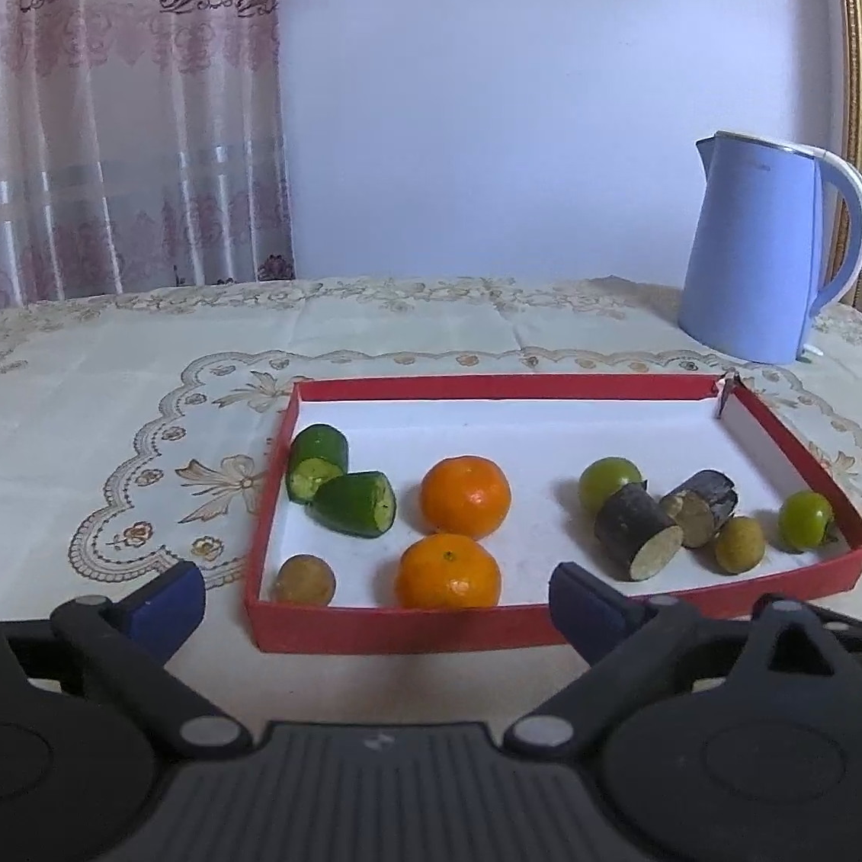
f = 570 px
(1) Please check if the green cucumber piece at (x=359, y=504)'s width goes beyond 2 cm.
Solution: yes
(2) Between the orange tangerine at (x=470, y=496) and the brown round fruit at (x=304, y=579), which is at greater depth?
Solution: The more distant is the orange tangerine.
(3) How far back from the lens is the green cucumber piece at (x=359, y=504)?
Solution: The camera is 27.2 cm from the green cucumber piece at (x=359, y=504).
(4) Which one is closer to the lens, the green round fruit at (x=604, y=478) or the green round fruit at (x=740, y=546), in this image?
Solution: The green round fruit at (x=740, y=546).
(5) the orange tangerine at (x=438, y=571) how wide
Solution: Somewhere near 4.1 cm.
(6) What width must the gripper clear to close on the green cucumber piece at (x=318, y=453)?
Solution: 3.1 cm wide.
